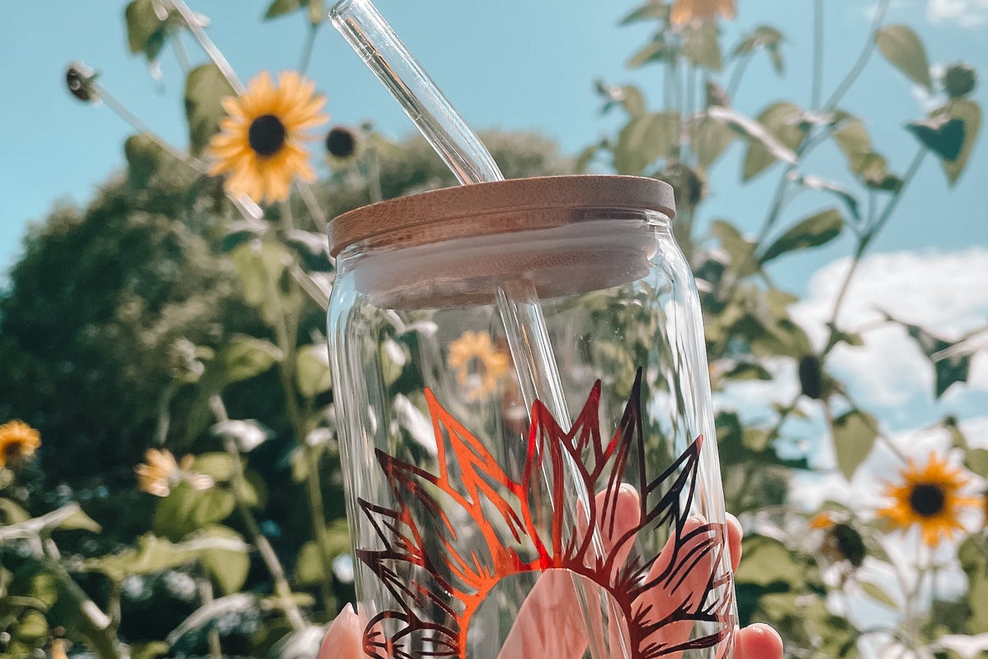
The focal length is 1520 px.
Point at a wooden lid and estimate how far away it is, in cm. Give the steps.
Location: (499, 207)
Endpoints: (328, 230), (669, 188)
Size in the image = sqrt((669 - 328)^2 + (230 - 188)^2) = 344 px
Physical size: about 6.0 cm
Depth = focal length * physical size / size in the image = 1520 * 6.0 / 344 = 26.5 cm
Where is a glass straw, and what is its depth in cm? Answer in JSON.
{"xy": [509, 305], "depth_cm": 27.8}
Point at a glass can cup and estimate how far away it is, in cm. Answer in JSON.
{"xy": [549, 607], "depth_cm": 28.8}
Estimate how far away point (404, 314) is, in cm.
28.8
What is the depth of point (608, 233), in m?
0.275
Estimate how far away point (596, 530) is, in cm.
27.9
